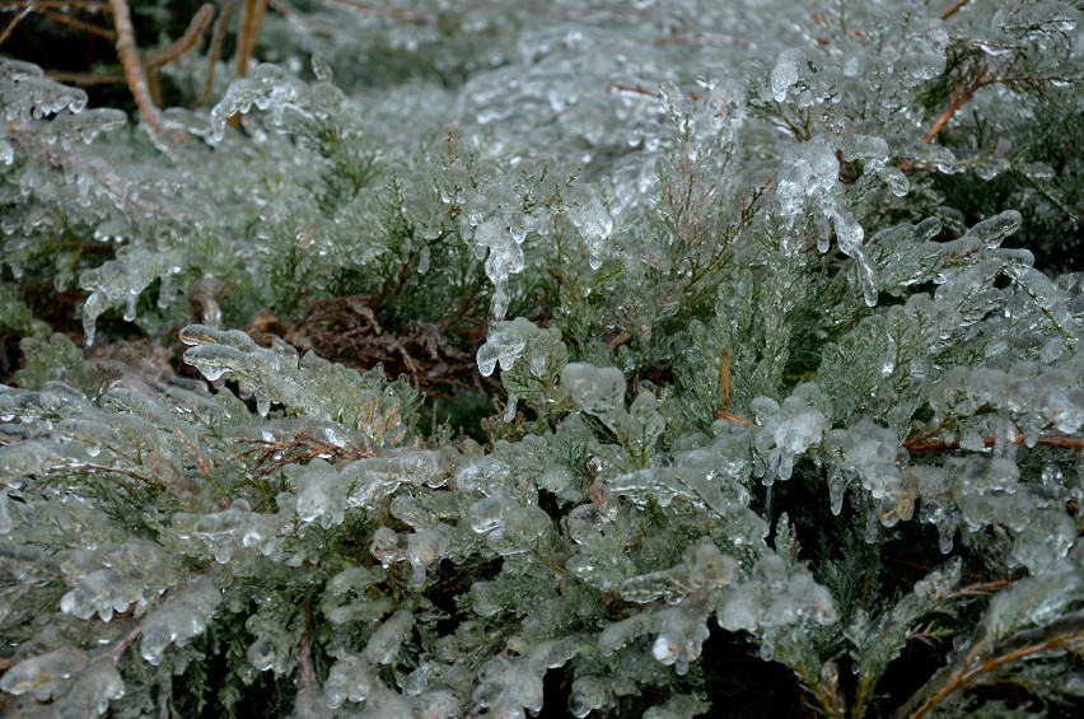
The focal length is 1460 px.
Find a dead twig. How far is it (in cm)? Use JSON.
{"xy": [79, 24], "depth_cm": 118.6}
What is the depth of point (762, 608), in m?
0.619
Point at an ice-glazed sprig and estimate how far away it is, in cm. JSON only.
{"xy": [303, 383], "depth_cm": 72.3}
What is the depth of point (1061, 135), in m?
0.885
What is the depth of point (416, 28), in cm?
142.6
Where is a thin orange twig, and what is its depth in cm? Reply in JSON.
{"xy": [986, 440], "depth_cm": 68.2}
